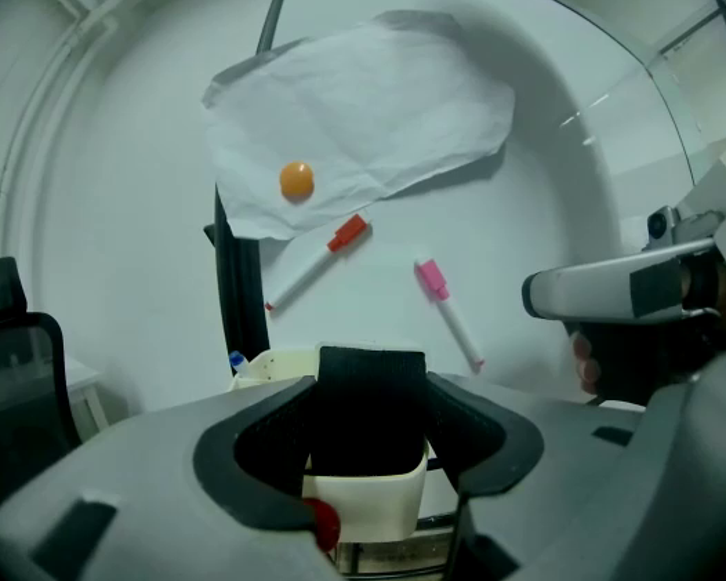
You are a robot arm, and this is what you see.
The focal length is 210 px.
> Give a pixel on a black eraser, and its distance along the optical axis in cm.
(370, 396), 9.0 centimeters
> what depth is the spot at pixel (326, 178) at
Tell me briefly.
Roughly 16.1 centimeters from the viewpoint.
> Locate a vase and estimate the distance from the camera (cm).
I can't find the vase in this picture.
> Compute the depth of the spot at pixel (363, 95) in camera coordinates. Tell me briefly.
Around 14.7 centimeters.
